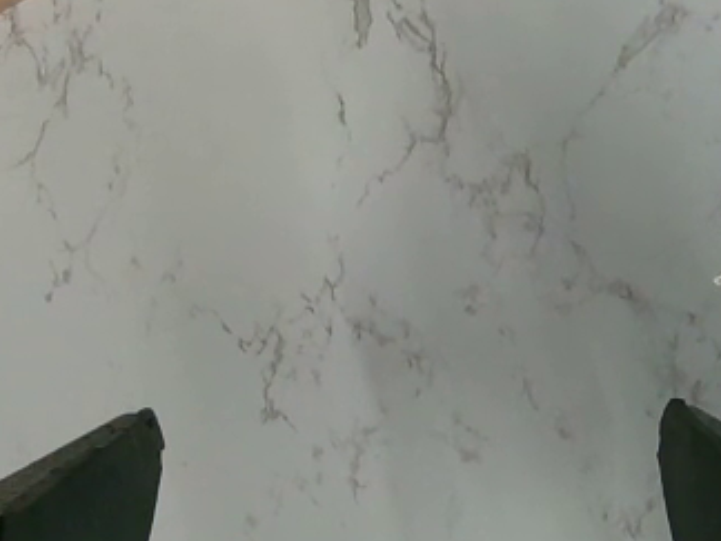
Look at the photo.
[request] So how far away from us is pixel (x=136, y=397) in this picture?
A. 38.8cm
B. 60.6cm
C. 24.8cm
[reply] C
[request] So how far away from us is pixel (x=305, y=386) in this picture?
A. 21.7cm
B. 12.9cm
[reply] A
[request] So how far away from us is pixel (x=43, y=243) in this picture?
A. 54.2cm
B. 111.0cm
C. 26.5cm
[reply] C
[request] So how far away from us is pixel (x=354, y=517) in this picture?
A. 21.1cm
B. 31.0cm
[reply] A
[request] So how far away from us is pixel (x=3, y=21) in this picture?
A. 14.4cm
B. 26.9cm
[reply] B
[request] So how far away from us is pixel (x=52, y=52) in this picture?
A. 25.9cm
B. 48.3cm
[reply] A
